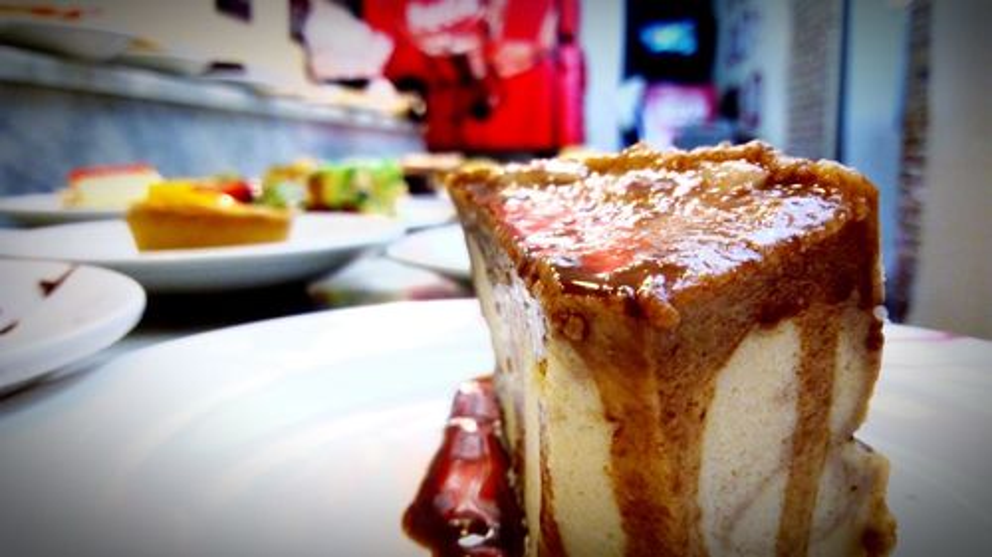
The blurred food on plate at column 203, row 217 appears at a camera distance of 49.6 centimetres.
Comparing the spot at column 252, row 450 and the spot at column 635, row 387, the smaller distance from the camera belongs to the spot at column 635, row 387.
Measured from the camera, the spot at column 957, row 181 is 35.8 centimetres away.
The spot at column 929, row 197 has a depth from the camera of 36.5 centimetres.
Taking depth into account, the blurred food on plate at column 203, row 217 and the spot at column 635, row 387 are 33.1 centimetres apart.
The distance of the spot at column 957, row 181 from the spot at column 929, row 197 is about 1.1 centimetres.
